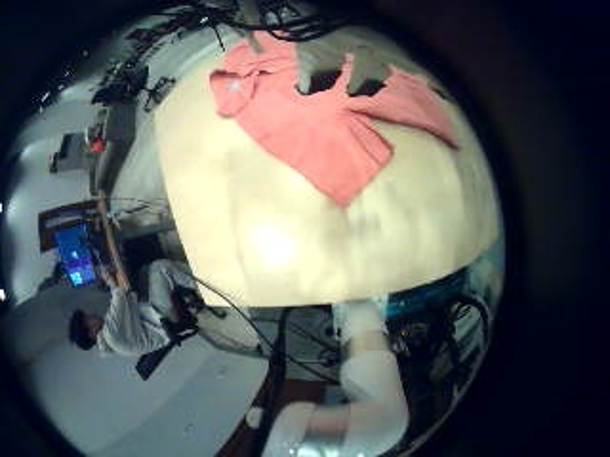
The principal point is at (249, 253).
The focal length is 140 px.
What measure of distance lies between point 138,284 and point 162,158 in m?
1.30

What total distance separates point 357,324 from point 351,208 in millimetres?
203

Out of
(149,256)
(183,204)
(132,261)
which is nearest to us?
(183,204)

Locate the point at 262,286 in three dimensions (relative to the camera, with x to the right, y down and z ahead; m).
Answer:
(0.031, 0.078, 0.327)

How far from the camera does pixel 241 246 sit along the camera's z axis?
322 millimetres

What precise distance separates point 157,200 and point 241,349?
7.489 ft

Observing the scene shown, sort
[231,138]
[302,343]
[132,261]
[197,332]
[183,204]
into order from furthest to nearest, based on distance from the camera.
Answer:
[132,261] > [197,332] > [302,343] > [183,204] > [231,138]

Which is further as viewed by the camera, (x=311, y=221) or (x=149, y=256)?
(x=149, y=256)

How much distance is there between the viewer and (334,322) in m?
0.30

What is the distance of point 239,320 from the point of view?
150.9 cm

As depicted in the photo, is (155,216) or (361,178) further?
(155,216)

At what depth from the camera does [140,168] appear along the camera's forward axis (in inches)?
67.79

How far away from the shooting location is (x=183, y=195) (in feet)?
1.18

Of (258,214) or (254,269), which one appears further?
(254,269)

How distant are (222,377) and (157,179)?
2.58 m

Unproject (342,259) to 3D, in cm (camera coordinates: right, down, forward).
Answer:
(17.0, 1.2, 23.2)

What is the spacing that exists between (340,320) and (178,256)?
180.4cm

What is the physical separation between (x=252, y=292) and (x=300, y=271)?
0.13 m

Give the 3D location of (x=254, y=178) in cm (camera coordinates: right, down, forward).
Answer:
(1.1, -15.0, 26.2)

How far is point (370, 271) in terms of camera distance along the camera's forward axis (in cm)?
21.1

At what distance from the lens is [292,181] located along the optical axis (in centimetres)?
23.4

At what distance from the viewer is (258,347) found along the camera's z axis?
150.4cm

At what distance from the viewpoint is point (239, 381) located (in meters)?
1.18
